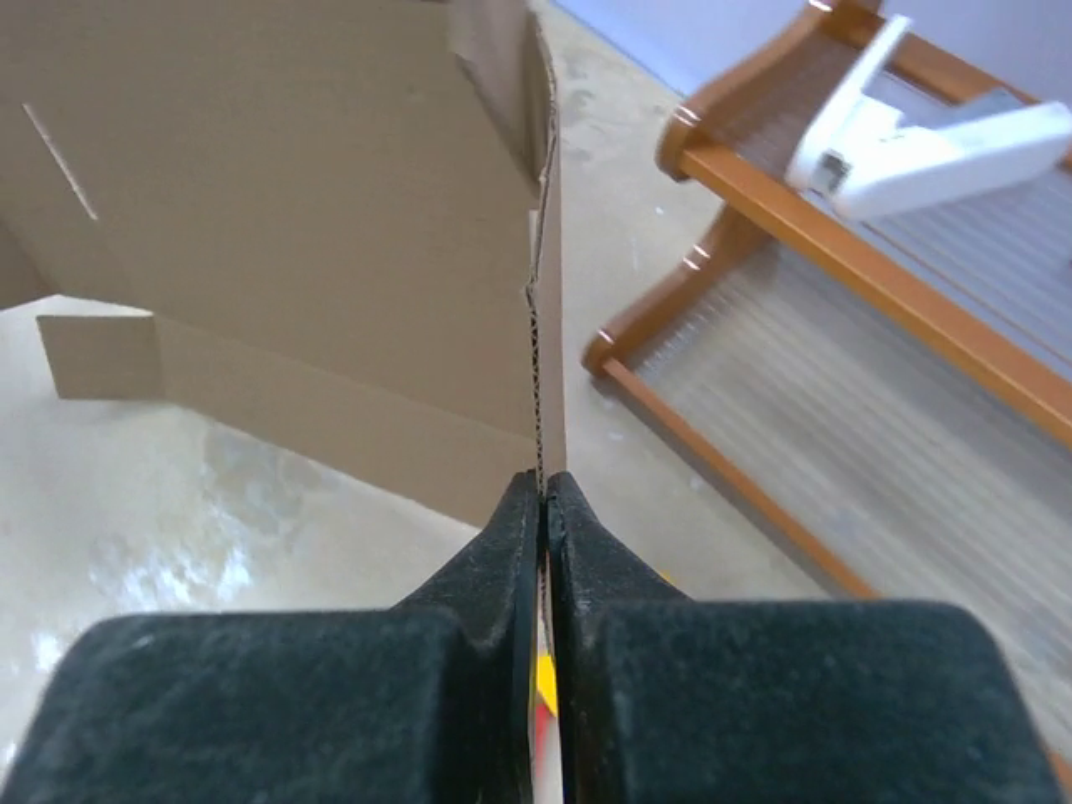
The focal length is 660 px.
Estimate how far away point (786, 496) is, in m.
0.379
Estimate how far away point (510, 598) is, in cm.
7.8
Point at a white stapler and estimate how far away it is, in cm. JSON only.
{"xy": [873, 166], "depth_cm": 25.0}
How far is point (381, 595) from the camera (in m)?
0.359
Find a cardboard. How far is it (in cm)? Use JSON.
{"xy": [304, 183], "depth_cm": 24.2}
